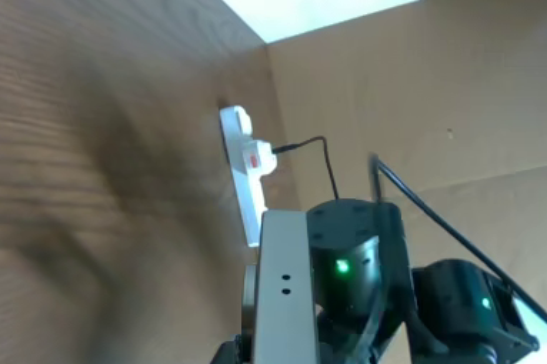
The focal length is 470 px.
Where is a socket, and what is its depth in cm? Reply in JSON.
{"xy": [246, 172], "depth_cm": 66.8}
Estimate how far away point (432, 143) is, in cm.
102.5
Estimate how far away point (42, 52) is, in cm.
33.0
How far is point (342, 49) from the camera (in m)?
1.057
